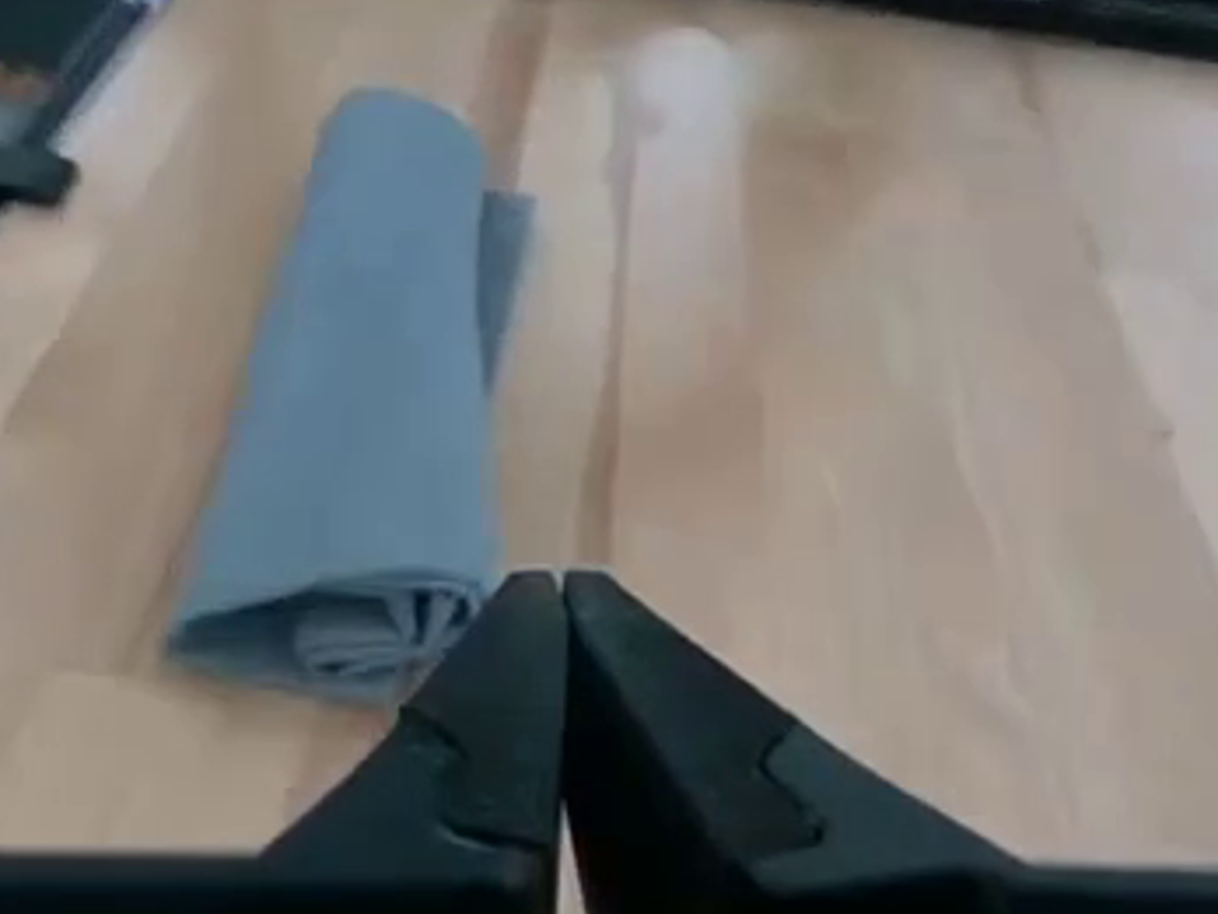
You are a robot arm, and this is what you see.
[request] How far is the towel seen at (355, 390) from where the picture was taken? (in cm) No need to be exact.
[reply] 31 cm
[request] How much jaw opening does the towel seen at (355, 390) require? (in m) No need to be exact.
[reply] 0.07 m
